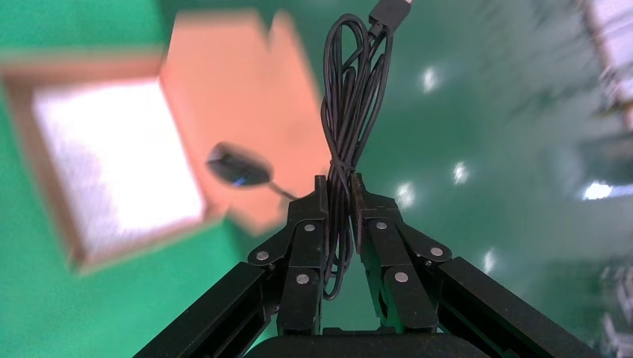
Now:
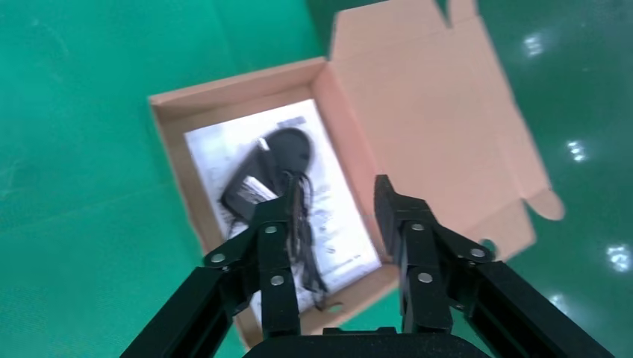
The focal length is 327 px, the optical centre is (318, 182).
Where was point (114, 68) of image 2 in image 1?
out of view
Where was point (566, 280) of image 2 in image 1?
hidden
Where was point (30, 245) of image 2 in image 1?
out of view
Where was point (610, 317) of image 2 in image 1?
hidden
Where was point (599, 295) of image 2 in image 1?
hidden
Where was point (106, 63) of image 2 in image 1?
out of view
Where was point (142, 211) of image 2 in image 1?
out of view
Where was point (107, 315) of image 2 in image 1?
out of view
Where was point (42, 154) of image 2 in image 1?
out of view
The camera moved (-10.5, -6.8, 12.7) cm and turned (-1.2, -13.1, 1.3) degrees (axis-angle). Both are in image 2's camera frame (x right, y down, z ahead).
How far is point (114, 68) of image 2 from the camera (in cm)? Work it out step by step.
Match in image 1: out of view, so can't triangulate
Depth ≈ 30.6 cm
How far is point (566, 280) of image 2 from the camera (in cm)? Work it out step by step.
Match in image 1: hidden, so can't triangulate
Depth ≈ 47.4 cm
